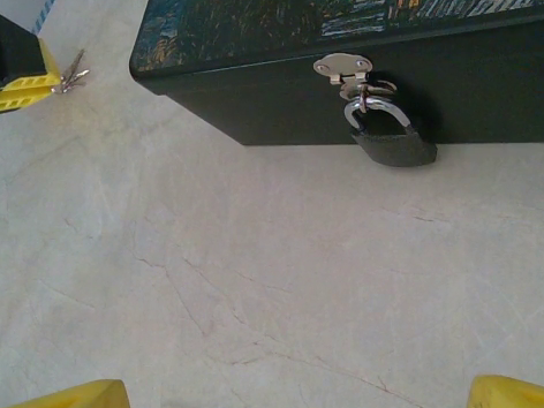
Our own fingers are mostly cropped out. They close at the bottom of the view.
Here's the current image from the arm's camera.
**Question:** What's the remaining forward stroke to the black box at (526, 68)?
**Answer:** 3.3 inches

**Question:** How far must the arm move sideways so the gripper is aligned with the black box at (526, 68)?
**Answer:** Right by 2.9 inches

**Question:** which direction should the robot hand go, and how much, to face the metal hasp at (344, 66) straight on
**Answer:** Right by 0.7 inches / up by 2.1 inches

**Question:** Align with the padlock at (393, 137): left or right?
**Answer:** Right

